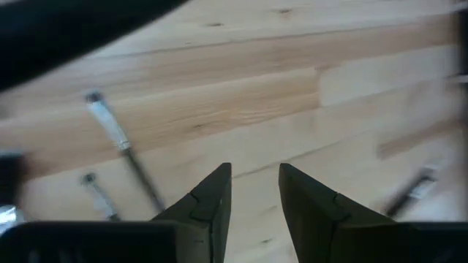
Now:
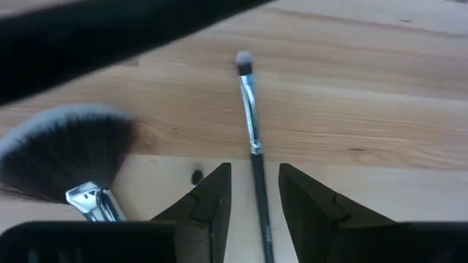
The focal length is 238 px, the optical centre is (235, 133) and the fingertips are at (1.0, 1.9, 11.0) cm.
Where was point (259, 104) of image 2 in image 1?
[116, 117]
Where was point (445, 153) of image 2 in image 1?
[257, 110]
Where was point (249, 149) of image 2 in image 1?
[119, 149]
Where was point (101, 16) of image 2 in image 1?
out of view
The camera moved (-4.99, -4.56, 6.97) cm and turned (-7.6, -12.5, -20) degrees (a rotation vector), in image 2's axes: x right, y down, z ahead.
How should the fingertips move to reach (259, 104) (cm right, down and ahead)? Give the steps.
In image 1: (116, 117)
Lens distortion: small
Corrected for the turn = (116, 117) rotated by (7.6, 12.5, 20) degrees = (189, 58)
Disparity in x = 189 − 259 = -70 px
Pixels from centre = 189 − 235 = -46 px
Depth = (focal length × move right − pixels from centre × move ahead) / disparity = (238 × (-4.99) − (-46) × 6.97) / (-70) = (-1187.62 − (-320.62)) / (-70) = -867 / (-70) = 12.4 cm
Right of the camera = (x − centre x) × depth / focal length = (259 − 235) × 12.4 / 238 = 1.3 cm
Down from the camera = (y − centre y) × depth / focal length = (104 − 133) × 12.4 / 238 = -1.5 cm
From the fingertips = (right, down, depth) − fingertips = (1.3, -1.5, 12.4) − (1.0, 1.9, 11.0) = (0.3, -3.4, 1.4) cm
Is that point where the fingertips would close? no
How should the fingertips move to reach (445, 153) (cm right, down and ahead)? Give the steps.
In image 1: (257, 110)
Lens distortion: small
Corrected for the turn = (257, 110) rotated by (7.6, 12.5, 20) degrees = (324, 95)
Disparity in x = 324 − 445 = -121 px
Pixels from centre = 324 − 235 = 89 px
Depth = (focal length × move right − pixels from centre × move ahead) / disparity = (238 × (-4.99) − 89 × 6.97) / (-121) = (-1187.62 − 620.33) / (-121) = -1807.95 / (-121) = 14.9 cm
Right of the camera ≈ 13.4 cm
Down from the camera ≈ 1.2 cm
From the fingertips = (right, down, depth) − fingertips = (13.4, 1.2, 14.9) − (1.0, 1.9, 11.0) = (12.4, -0.7, 3.9) cm
Is that point where the fingertips would close? no
